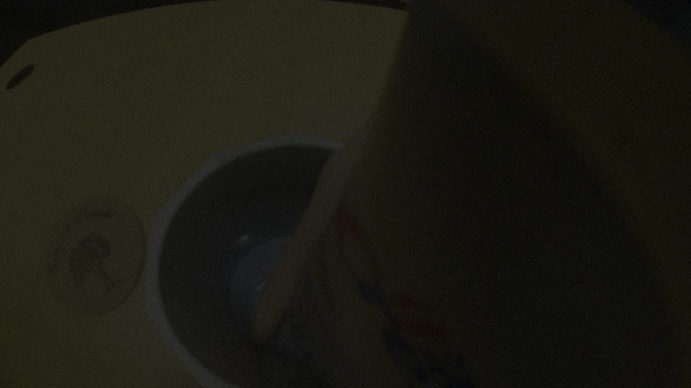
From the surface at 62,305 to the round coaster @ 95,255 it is 0.05 meters.
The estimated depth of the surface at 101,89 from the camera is 0.24 meters.
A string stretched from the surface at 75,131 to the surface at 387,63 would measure 0.30 meters.
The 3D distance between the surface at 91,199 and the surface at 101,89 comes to 0.15 meters.
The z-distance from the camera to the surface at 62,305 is 0.15 meters.
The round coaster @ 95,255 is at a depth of 0.17 meters.
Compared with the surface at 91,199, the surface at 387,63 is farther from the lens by 0.10 meters.
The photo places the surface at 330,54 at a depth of 0.28 meters.
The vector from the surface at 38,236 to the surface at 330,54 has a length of 0.32 meters.
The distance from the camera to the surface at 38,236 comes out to 0.17 meters.
